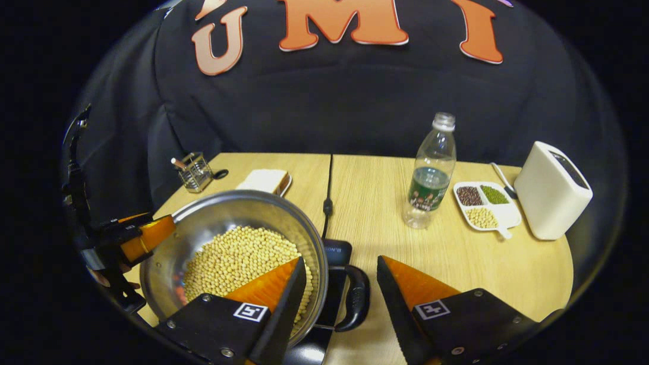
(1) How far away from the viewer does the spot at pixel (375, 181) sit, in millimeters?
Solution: The camera is 472 mm from the spot at pixel (375, 181).
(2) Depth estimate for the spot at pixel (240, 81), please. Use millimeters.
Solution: Depth: 425 mm.
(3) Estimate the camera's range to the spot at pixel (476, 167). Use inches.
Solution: Roughly 18.4 in.
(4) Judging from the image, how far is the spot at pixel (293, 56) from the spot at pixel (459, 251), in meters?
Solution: It comes to 0.622 m.
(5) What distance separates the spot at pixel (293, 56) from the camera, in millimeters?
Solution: Maybe 371 mm.
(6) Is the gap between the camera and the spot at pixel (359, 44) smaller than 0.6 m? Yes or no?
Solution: Yes.
